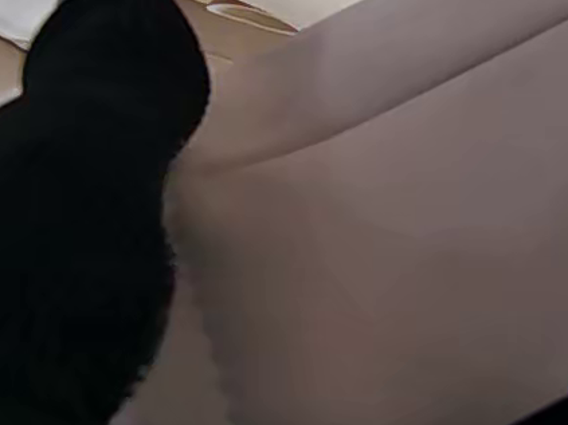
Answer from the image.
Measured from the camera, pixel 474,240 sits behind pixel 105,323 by 40 mm.
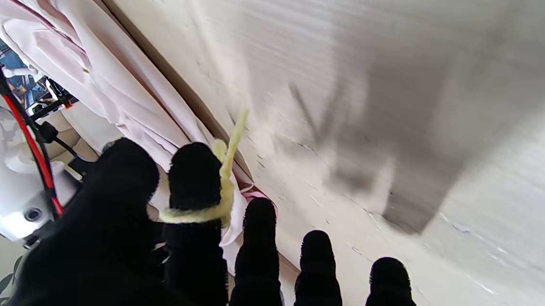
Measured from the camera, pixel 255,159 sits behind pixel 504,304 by 126 mm.
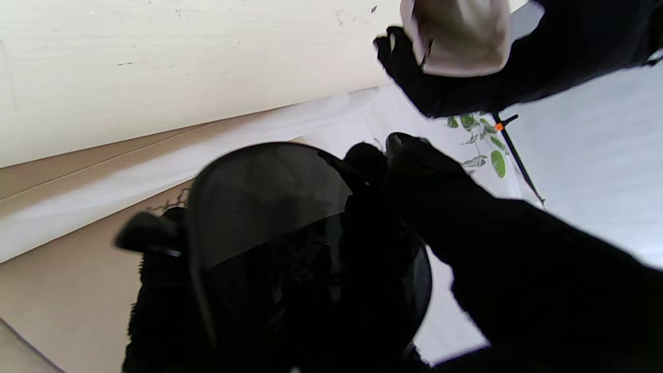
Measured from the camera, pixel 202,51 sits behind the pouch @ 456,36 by 140 mm.
